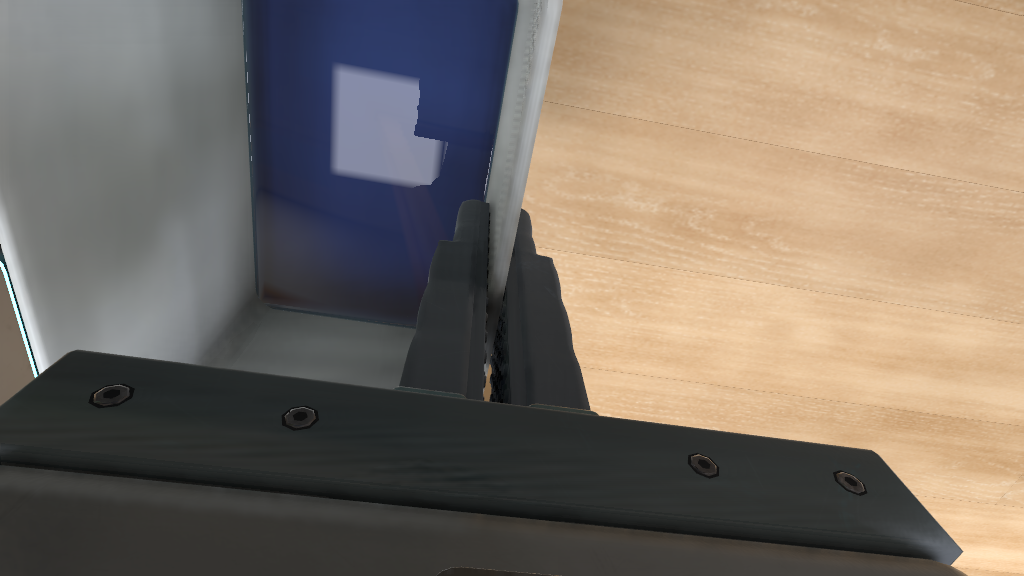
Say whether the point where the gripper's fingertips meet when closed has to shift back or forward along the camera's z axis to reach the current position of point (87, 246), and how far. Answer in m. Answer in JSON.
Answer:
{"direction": "back", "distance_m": 0.057}

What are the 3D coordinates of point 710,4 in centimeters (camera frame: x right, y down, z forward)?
(22.5, -32.1, 57.9)

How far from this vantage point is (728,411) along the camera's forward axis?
2.825ft

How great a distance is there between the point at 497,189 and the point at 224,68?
0.136 meters

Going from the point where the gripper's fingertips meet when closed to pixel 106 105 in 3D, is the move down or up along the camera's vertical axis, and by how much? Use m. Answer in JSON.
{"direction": "up", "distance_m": 0.030}

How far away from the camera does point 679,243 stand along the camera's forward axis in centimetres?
71.5

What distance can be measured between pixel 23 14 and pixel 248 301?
173mm

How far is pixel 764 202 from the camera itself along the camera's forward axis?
2.265 ft

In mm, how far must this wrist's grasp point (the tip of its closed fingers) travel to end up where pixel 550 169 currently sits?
476

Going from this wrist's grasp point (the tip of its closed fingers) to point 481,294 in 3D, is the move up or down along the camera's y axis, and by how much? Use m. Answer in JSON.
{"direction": "down", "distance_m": 0.025}

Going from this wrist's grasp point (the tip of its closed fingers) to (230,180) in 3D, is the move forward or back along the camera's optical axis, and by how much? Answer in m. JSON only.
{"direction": "forward", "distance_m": 0.026}

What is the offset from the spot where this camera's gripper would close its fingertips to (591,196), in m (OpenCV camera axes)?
(0.114, -0.099, 0.473)

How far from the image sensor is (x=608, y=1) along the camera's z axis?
57.4cm

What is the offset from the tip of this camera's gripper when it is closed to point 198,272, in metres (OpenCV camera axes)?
(-0.125, 0.016, 0.010)

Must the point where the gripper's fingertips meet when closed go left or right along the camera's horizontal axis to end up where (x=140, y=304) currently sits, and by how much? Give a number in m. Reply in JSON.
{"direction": "left", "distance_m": 0.122}

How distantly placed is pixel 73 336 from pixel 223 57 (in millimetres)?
125

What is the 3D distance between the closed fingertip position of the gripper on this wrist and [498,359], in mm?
92

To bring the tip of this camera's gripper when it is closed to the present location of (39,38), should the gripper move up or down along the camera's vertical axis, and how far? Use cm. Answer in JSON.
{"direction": "up", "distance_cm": 3.8}

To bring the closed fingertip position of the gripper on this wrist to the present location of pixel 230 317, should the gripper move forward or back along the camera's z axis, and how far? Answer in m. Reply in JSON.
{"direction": "forward", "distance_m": 0.048}

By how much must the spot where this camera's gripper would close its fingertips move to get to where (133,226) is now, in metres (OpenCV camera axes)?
(-0.117, 0.002, -0.037)
